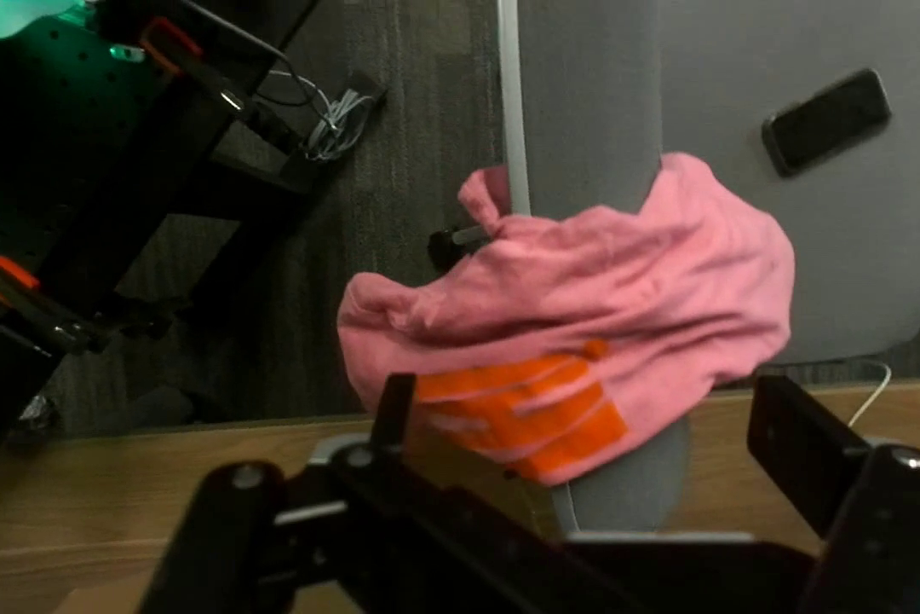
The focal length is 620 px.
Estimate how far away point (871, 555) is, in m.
0.084
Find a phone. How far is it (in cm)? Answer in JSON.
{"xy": [826, 121], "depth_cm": 77.3}
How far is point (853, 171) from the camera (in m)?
0.795
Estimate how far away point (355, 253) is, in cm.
132.5
